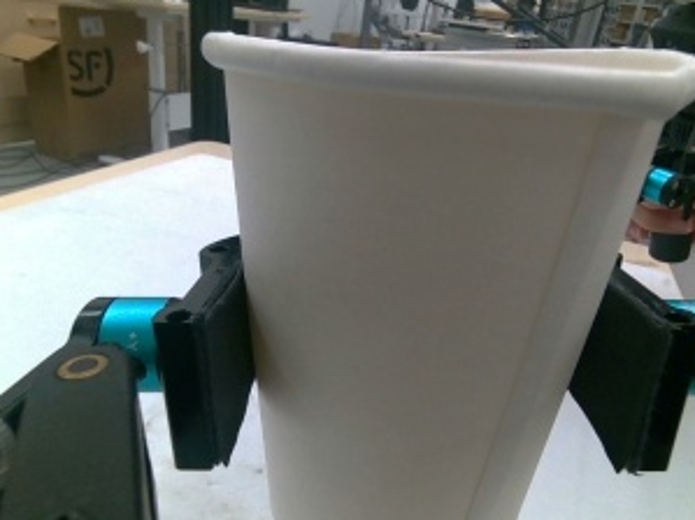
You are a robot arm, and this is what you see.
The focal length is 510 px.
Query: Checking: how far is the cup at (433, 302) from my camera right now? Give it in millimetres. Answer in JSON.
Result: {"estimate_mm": 65}
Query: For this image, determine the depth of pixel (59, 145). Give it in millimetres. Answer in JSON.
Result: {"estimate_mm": 2320}
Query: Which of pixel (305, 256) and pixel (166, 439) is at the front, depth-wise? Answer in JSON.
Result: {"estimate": "pixel (305, 256)"}
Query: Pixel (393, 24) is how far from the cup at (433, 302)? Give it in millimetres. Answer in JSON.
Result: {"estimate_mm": 4980}
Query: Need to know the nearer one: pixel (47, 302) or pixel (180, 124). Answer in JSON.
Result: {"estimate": "pixel (47, 302)"}
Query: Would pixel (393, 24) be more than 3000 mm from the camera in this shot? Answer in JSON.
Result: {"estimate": true}
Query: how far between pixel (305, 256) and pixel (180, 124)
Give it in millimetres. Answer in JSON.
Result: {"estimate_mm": 2317}
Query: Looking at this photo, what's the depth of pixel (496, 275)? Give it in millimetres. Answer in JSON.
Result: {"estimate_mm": 61}
